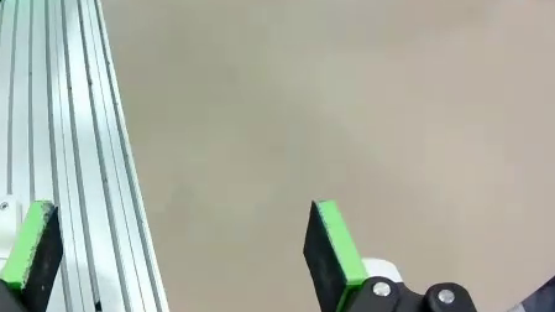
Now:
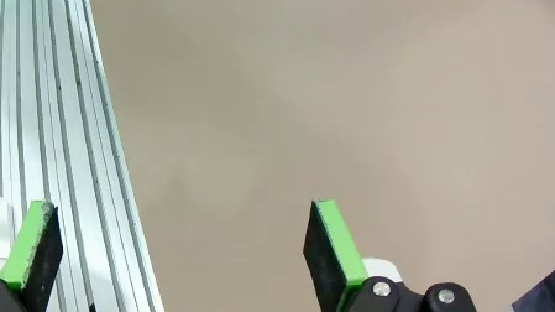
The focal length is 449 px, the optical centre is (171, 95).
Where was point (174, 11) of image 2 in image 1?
[184, 10]
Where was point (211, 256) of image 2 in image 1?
[216, 249]
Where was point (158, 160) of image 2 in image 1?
[165, 153]
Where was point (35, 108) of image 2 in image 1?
[46, 108]
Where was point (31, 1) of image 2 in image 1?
[44, 4]
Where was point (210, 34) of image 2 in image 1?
[219, 31]
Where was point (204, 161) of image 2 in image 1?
[211, 155]
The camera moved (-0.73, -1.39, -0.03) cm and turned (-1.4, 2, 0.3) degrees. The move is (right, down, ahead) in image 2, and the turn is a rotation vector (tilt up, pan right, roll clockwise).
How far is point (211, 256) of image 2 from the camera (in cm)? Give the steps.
Match in image 1: (216, 249)
Lens distortion: too large to triangulate
Depth ≈ 29.3 cm
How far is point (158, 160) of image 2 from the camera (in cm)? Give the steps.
Match in image 1: (165, 153)
Lens distortion: small
With the camera's turn undone = (165, 153) rotated by (1.4, -2, -0.3) degrees = (150, 142)
Shift in y = 142 - 160 = -18 px
Pixels from centre = 142 - 95 = 47 px
Depth = (focal length × move down - pixels from centre × move ahead) / shift = (449 × (-1.39) - 47 × (-0.03)) / (-18) = (-624.11 - (-1.41)) / (-18) = -622.7 / (-18) = 34.6 cm
